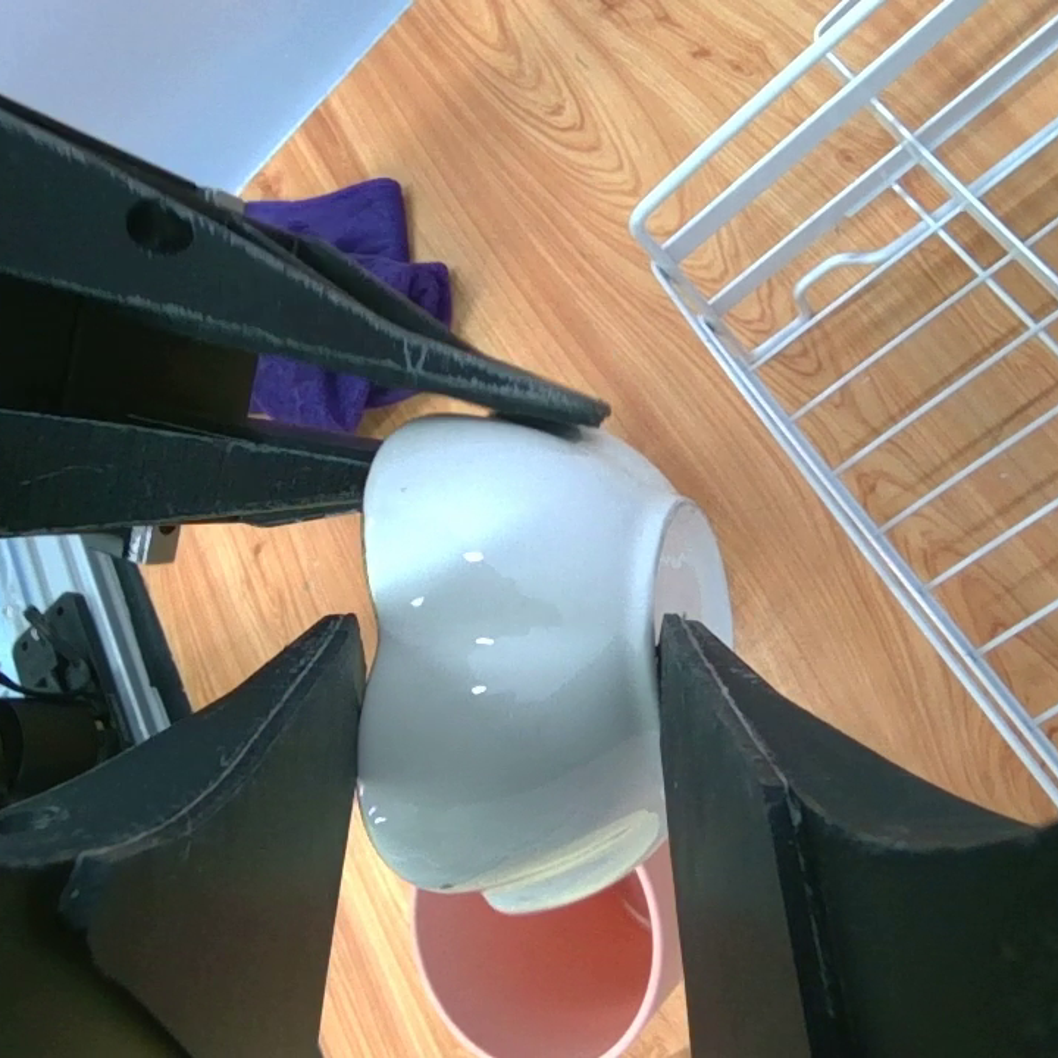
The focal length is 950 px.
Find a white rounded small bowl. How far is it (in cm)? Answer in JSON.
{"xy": [535, 541], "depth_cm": 14.3}
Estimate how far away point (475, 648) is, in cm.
13.9
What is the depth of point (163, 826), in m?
0.07
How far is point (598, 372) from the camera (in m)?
0.46
